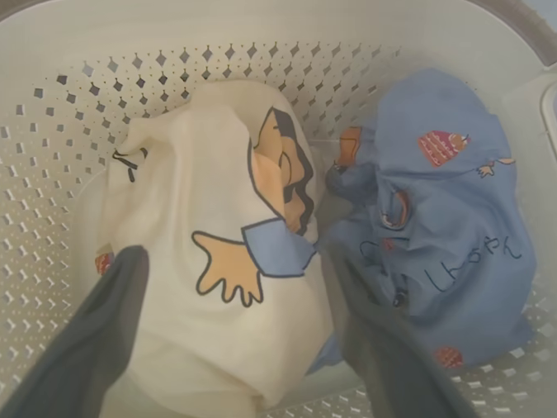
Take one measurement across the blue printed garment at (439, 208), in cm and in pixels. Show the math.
Actual span: about 12.7 cm
Edges: (361, 126), (526, 301)
Span in pixels = sqrt((526 - 361)^2 + (301 - 126)^2) = 241 px
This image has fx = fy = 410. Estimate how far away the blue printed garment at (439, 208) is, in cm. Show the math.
Depth = focal length * actual span / span in pixels = 410 * 12.7 / 241 = 21.6 cm
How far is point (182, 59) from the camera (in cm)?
22.5
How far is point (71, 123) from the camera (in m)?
0.222
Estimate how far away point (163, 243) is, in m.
0.192
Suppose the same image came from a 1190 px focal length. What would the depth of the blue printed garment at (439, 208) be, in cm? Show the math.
Depth = focal length * actual span / span in pixels = 1190 * 12.7 / 241 = 62.7 cm
